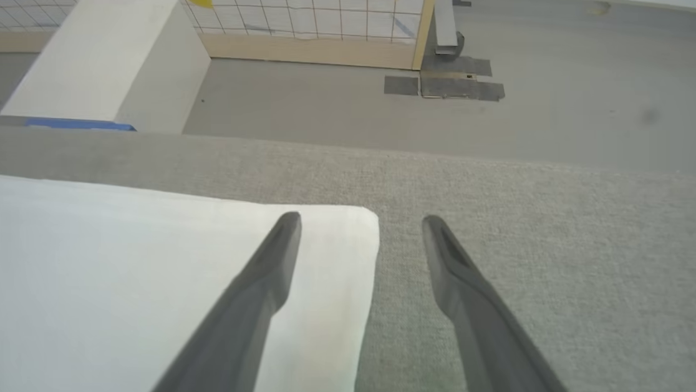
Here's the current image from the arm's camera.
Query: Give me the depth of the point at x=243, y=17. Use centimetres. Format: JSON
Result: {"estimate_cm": 59.4}
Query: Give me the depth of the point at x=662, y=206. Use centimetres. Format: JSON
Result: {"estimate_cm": 16.3}
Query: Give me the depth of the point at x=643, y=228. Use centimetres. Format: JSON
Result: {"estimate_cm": 15.6}
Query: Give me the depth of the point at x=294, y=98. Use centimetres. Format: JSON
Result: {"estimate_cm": 66.1}
